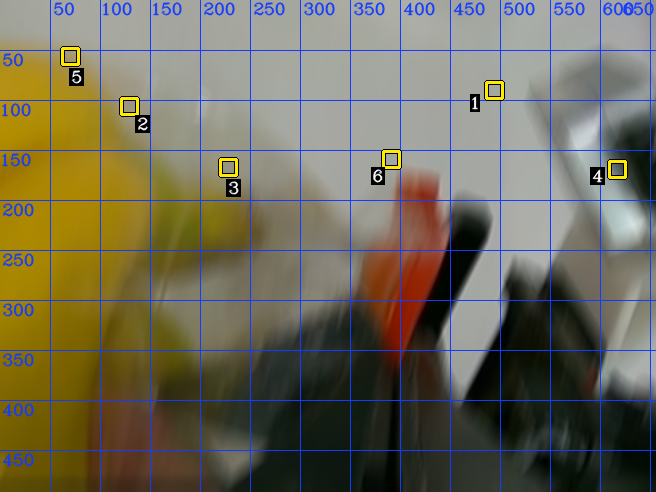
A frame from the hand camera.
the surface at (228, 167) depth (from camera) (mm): 365
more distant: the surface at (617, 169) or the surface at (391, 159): surface at (391, 159)
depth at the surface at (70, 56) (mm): 333
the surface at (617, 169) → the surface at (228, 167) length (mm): 222
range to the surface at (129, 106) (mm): 348
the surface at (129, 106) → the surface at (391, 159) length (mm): 180
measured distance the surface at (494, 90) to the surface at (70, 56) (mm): 338
